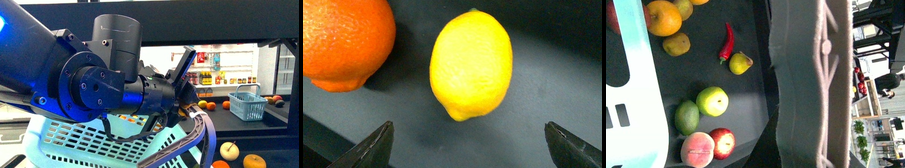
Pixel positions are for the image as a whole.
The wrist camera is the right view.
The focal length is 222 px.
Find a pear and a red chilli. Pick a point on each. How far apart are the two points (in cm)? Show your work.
Pear: pixel (740, 63), depth ≈ 74.2 cm
Red chilli: pixel (729, 45), depth ≈ 75.0 cm
Difference in the image plane ≈ 7.4 cm
Depth difference = 75.0 − 74.2 = 0.8 cm
Straight-line distance = √(difference in the image plane² + depth difference²) = √(7.4² + 0.8²) = 7.4 cm
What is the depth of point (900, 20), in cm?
62.4
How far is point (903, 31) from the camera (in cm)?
71.0
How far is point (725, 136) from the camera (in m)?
0.595
